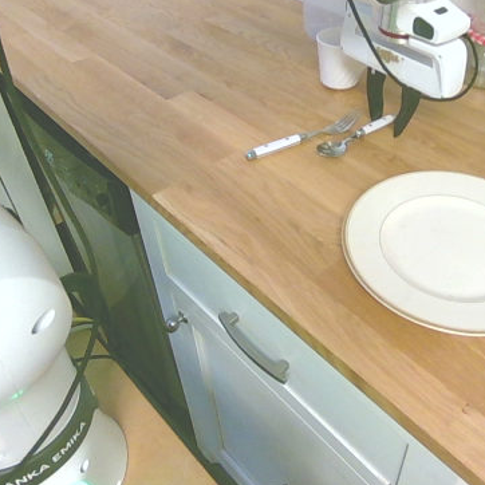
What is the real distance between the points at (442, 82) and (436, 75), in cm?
1.4
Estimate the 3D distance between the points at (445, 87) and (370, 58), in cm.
13.2
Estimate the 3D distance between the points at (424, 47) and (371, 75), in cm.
12.7
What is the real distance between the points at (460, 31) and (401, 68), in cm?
9.7
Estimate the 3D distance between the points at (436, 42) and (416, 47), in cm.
4.7
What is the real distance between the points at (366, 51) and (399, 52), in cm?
6.3
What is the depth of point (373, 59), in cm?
74.6
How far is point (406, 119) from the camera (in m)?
0.761
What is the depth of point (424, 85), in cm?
69.3
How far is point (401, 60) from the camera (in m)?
0.707
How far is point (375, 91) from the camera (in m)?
0.779
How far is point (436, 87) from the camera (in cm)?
67.8
